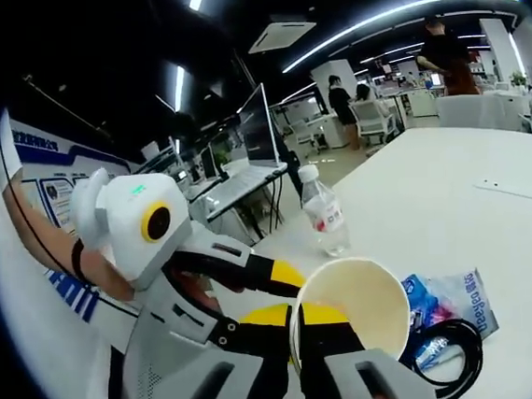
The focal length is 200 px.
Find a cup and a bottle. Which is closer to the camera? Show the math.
Cup: at (356, 286), depth ≈ 11.4 cm
Bottle: at (320, 202), depth ≈ 31.7 cm
Depths: 11.4 < 31.7
Answer: cup
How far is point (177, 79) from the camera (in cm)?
251.8
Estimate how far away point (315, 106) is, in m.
4.64
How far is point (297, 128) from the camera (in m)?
4.65
